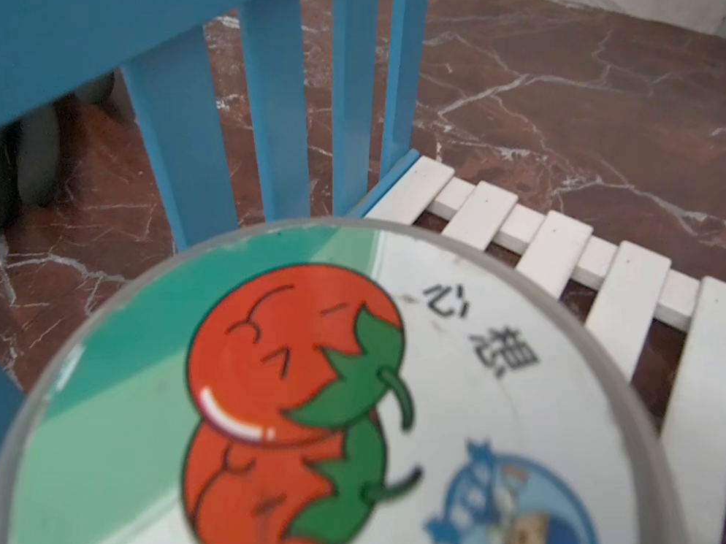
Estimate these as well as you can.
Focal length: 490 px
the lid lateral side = Left.
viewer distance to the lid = 5.6 centimeters.
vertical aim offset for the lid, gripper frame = Up: 3.7 centimeters.
